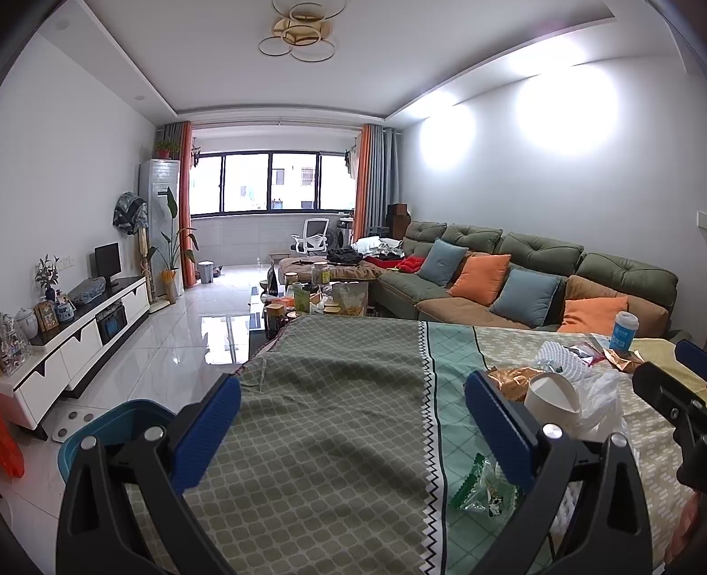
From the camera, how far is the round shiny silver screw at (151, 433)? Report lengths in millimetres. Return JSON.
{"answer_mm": 56}
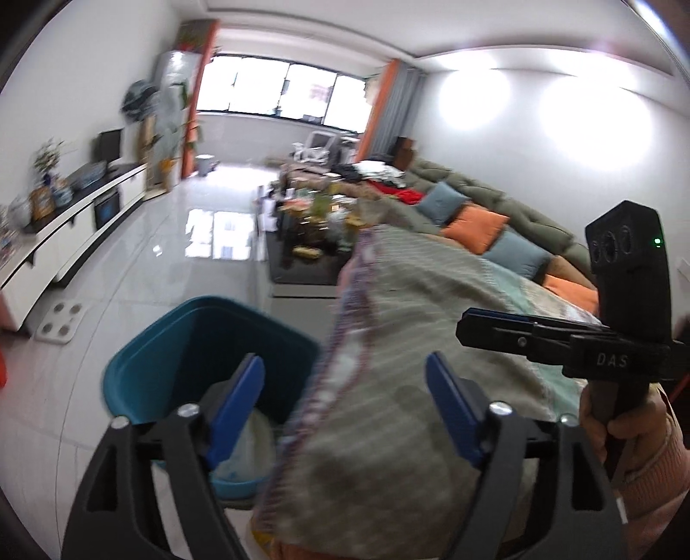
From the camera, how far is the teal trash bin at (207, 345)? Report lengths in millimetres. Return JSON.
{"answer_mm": 292}
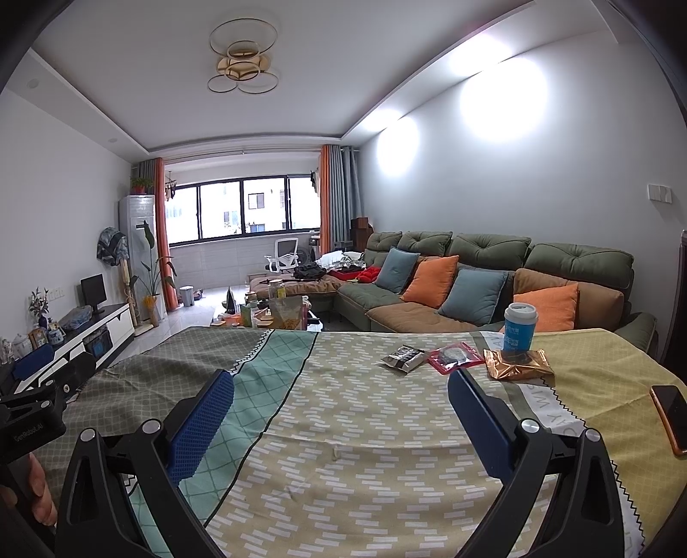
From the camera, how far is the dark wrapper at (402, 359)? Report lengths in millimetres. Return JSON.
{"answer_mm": 345}
